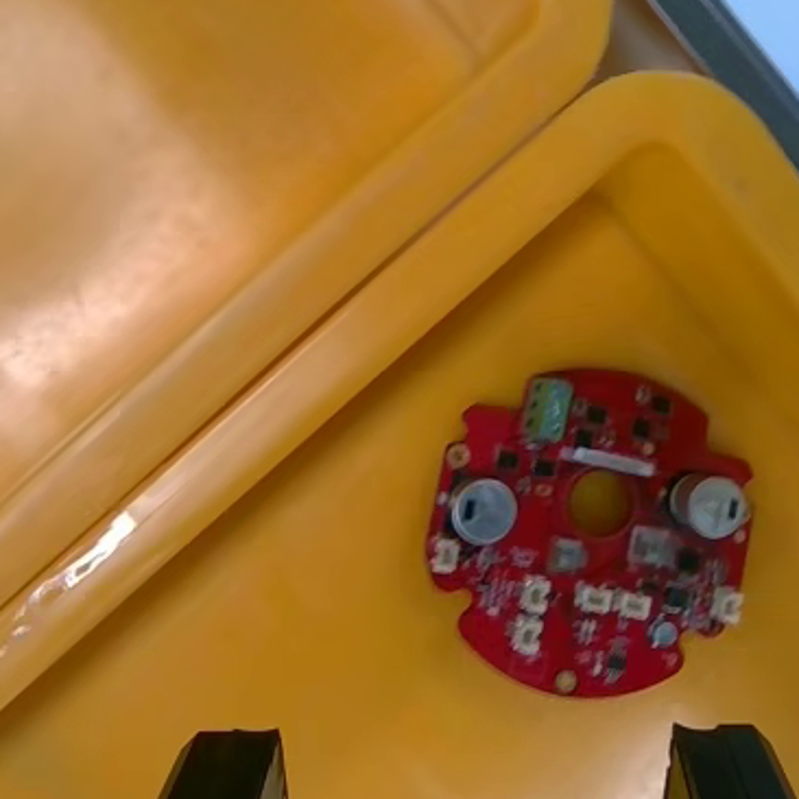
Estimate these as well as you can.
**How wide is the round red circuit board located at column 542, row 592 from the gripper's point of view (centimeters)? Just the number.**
9.0

